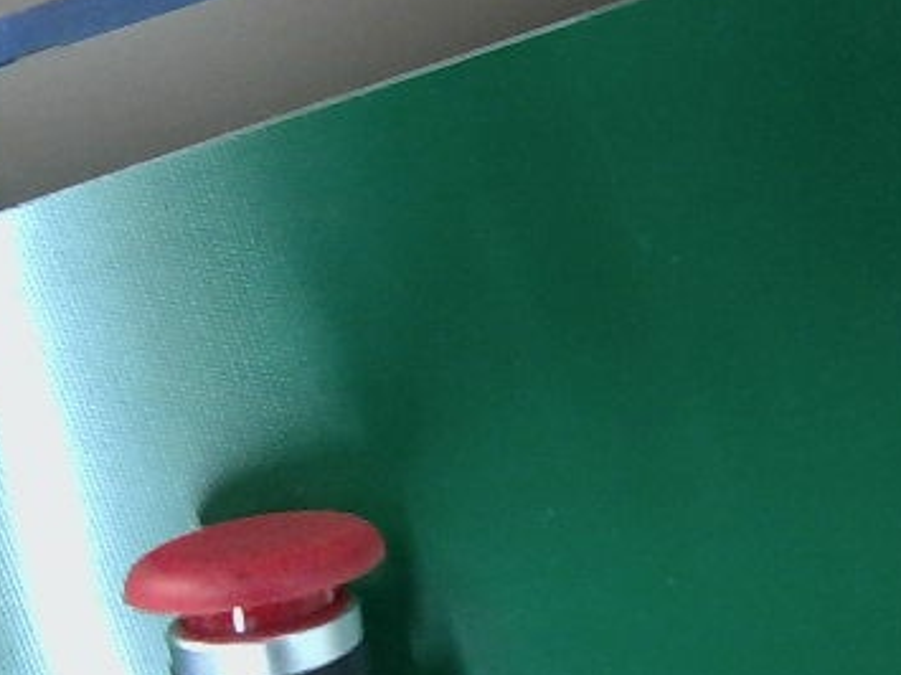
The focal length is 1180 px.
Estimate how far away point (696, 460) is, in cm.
19.3
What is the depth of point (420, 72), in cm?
18.8
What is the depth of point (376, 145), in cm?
18.9
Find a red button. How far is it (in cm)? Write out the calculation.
Location: (267, 574)
Edges: (131, 602), (385, 551)
Size in pixels = sqrt((385 - 131)^2 + (602 - 551)^2) = 259 px
True size: about 3.9 cm
Depth = focal length * true size / size in pixels = 1180 * 3.9 / 259 = 17.8 cm
